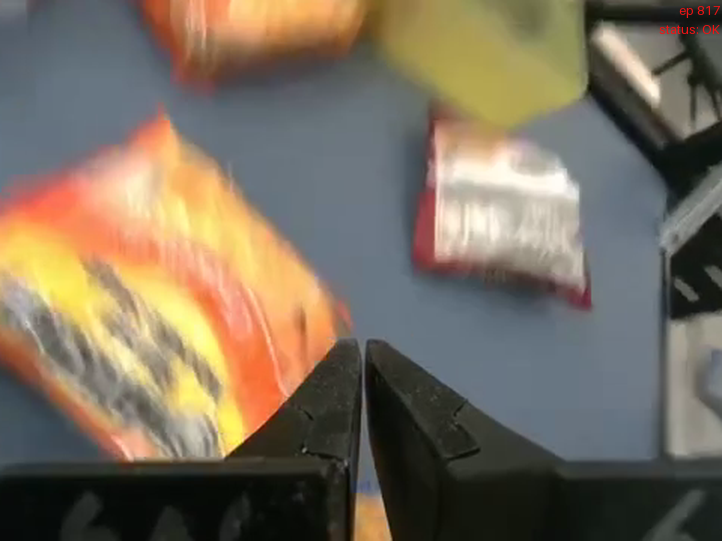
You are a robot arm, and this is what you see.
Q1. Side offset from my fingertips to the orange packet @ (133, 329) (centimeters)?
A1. 7.3 cm left

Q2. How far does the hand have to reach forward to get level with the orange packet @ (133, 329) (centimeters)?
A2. 5.1 cm

